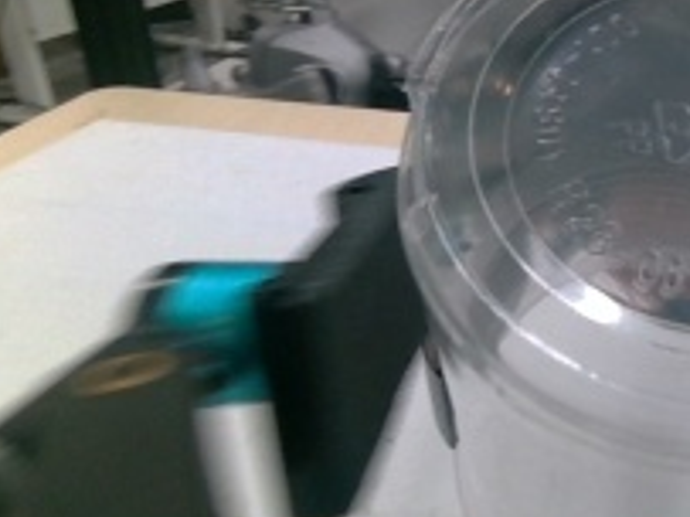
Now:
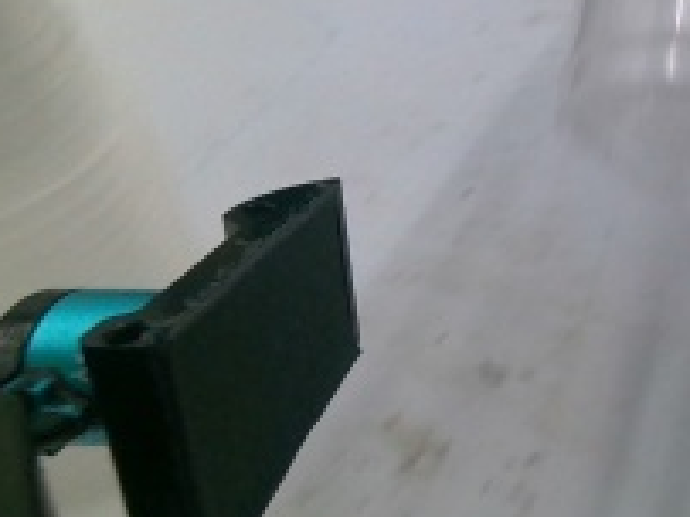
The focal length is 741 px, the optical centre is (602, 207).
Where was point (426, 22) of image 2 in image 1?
hidden
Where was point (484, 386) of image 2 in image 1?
out of view
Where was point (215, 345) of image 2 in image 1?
on the gripper
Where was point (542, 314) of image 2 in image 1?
out of view
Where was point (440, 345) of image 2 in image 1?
out of view
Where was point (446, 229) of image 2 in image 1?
out of view
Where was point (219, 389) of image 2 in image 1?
on the gripper
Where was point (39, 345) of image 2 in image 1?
on the gripper
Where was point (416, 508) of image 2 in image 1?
out of view
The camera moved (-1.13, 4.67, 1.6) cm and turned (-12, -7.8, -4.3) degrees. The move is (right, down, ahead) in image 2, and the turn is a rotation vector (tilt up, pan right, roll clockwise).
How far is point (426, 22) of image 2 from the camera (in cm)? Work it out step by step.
Match in image 1: hidden, so can't triangulate
Estimated depth: about 38.3 cm
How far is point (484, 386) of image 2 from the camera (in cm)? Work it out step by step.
Match in image 1: out of view, so can't triangulate
Estimated depth: about 21.6 cm
